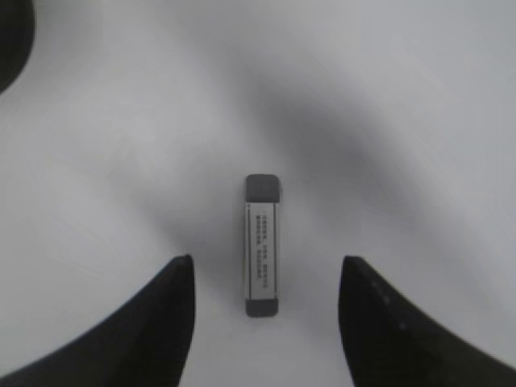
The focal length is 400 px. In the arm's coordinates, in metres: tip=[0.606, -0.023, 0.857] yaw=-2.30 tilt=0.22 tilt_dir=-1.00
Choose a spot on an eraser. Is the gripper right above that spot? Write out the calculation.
Eraser: at (262, 187)
Spot straight below the gripper: (255, 229)
Gap right in the image ≈ 0.004 m
Gap up in the image ≈ 0.020 m
Image right, in the arm's axes = (cos(yaw), sin(yaw)) = (cos(-2.30), sin(-2.30)) = (-0.666, -0.746)
Image up, in the arm's axes = (-sin(yaw), cos(yaw)) = (0.746, -0.666)
Move = gap right · image right + gap up · image up = 0.004 · (-0.666, -0.746) + 0.020 · (0.746, -0.666) = (0.012, -0.016) m
Goal = tip + move = (0.606, -0.023) + (0.012, -0.016) = (0.618, -0.039) m
Distance to move = √(0.012² + (-0.016)²) = 0.02000 m
Lined up (within 0.02 m)? 0.02000 ≥ 0.02, so no
